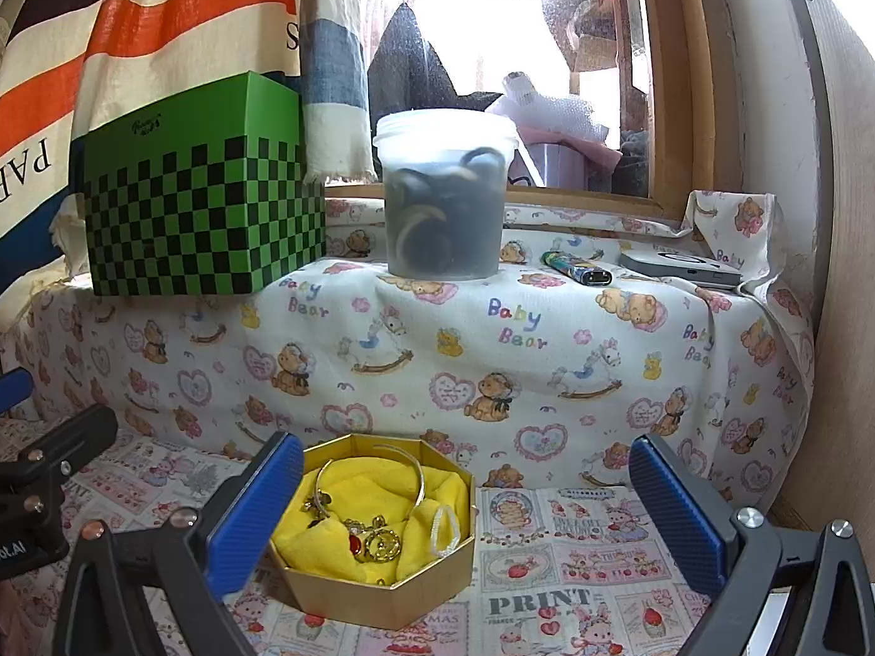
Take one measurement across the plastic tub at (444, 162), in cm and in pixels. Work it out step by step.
Real size ≈ 7.5 cm
Edges: (385, 194), (504, 194)
Apparent size = 504 - 385 = 119 px
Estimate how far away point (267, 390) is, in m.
0.238
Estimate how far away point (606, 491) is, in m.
0.254
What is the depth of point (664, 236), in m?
0.320
